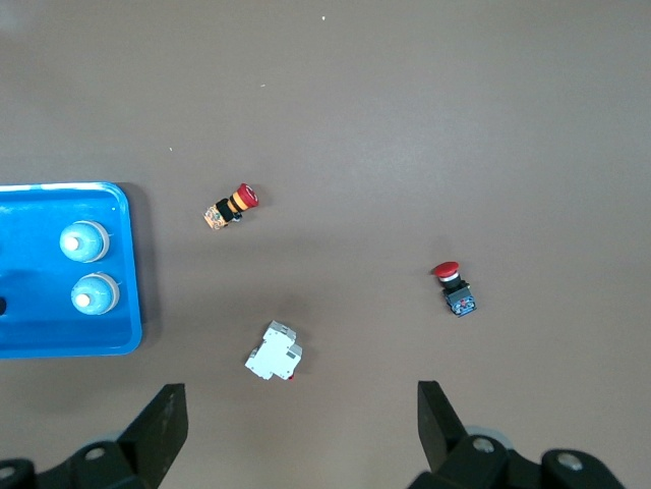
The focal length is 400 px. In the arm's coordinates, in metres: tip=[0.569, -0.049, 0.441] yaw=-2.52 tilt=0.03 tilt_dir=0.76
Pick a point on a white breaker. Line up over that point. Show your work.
White breaker: at (277, 357)
Where the gripper would land: (327, 250)
Gap right in the picture ≈ -0.076 m
Gap up in the picture ≈ -0.158 m
Picture right, in the arm's axes = (cos(yaw), sin(yaw)) = (cos(-2.52), sin(-2.52)) = (-0.813, -0.582)
Picture up, in the arm's axes = (-sin(yaw), cos(yaw)) = (0.582, -0.813)
Move = gap right * picture right + gap up * picture up = -0.076 * (-0.813, -0.582) + (-0.158) * (0.582, -0.813) = (-0.030, 0.173) m
Target = tip + move = (0.569, -0.049) + (-0.030, 0.173) = (0.539, 0.124) m
Length of the move = sqrt((-0.030)^2 + 0.173^2) = 0.176 m
Already lined up (within 0.02 m)? 0.176 >= 0.02, so no
